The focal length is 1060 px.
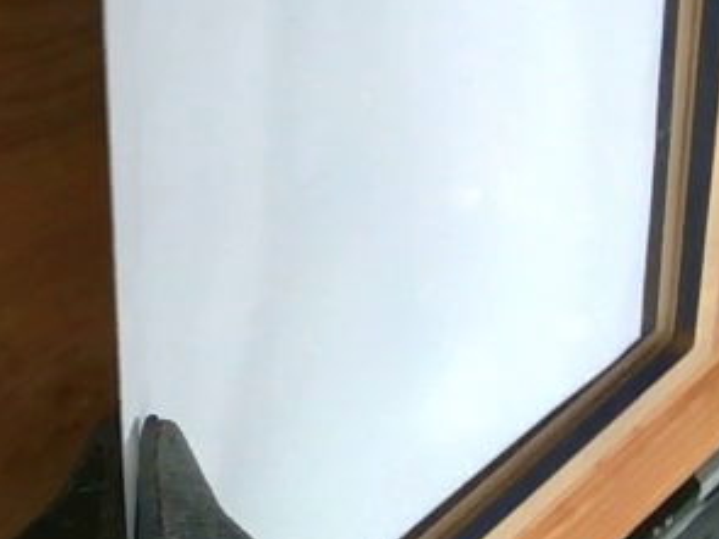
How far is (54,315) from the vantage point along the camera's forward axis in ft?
0.749

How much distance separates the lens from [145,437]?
0.128 meters

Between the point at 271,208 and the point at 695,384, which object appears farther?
the point at 695,384

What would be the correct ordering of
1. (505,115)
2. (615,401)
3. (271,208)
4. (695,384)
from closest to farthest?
(271,208), (505,115), (615,401), (695,384)

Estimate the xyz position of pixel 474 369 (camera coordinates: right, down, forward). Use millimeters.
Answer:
(34, 32, 348)

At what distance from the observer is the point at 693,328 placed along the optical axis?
43.3 cm

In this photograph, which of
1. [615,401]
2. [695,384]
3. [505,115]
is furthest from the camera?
[695,384]

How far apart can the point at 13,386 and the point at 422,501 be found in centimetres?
16.9

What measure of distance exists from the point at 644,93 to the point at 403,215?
111 mm

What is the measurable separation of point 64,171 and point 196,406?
6.7 centimetres

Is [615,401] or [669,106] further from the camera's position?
[615,401]

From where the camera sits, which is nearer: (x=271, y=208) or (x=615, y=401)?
(x=271, y=208)

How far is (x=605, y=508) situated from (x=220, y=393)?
0.290 metres

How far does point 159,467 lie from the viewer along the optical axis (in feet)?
0.379

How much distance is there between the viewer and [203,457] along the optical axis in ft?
0.854

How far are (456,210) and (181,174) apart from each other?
107 mm

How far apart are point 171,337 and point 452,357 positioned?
12.2 cm

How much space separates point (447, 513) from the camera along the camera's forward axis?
0.373 metres

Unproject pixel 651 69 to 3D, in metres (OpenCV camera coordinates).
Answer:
(0.087, -0.061, 0.352)

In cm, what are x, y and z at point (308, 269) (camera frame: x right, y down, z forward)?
(-1.4, 0.0, 26.3)

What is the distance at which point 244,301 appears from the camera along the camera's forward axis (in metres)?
0.249

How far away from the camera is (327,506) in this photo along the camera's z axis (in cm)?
31.4

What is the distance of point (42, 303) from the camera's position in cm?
22.4
